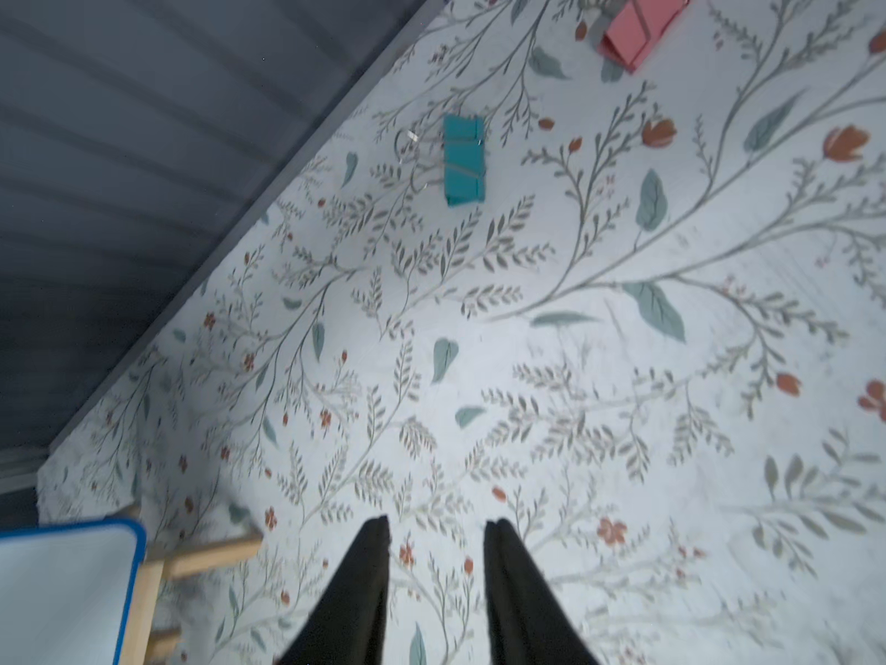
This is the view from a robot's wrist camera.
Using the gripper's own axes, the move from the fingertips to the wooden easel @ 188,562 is 199 mm to the left, 197 mm down and 120 mm forward.
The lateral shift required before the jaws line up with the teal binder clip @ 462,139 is 12 mm to the right.
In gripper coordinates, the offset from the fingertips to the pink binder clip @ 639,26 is 102 mm to the right, 131 mm up and 177 mm forward.
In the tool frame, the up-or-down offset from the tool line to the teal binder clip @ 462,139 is 80 mm up.
